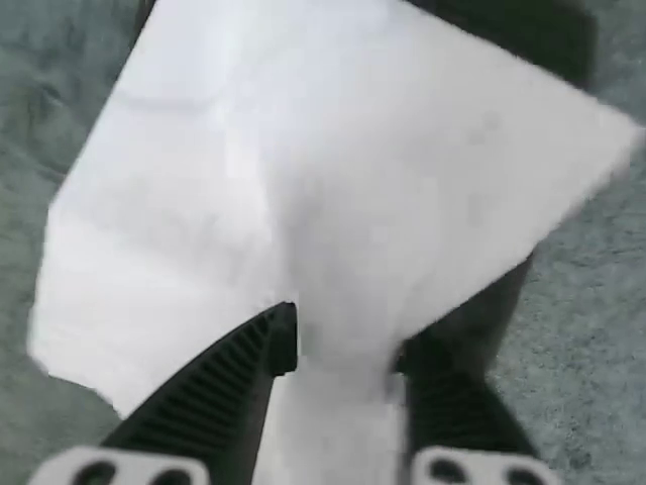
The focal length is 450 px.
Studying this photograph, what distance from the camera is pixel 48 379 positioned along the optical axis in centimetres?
23.0

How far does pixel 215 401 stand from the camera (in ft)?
0.303

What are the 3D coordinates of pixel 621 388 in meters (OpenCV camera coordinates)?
(0.166, 0.084, 0.263)

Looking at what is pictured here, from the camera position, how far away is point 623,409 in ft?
0.874

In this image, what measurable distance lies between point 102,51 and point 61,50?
1.7 cm

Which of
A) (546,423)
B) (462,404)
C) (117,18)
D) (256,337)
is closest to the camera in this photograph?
(462,404)

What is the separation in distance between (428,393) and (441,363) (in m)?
0.012

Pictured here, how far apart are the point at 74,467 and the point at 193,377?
30mm

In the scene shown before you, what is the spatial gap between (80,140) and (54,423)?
0.147 metres

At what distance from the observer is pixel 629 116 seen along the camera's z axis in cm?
22.4

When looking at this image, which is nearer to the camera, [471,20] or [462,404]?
[462,404]

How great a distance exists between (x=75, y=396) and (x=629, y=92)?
0.315 metres

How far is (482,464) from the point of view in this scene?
7.4 cm

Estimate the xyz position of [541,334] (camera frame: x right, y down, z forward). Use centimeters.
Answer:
(11.4, 5.0, 25.0)

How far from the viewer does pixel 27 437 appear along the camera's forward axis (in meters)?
0.237

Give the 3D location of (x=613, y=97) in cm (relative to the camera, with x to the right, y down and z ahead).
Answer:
(13.6, -7.0, 22.1)

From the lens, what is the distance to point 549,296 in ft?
0.802

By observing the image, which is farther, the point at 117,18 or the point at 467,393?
the point at 117,18

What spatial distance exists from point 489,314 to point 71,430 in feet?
0.749

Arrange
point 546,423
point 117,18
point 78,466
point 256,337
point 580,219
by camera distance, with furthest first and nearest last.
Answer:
point 546,423 > point 580,219 > point 117,18 > point 256,337 > point 78,466

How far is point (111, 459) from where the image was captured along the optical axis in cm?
7.1

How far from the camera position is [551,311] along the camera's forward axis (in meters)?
0.247
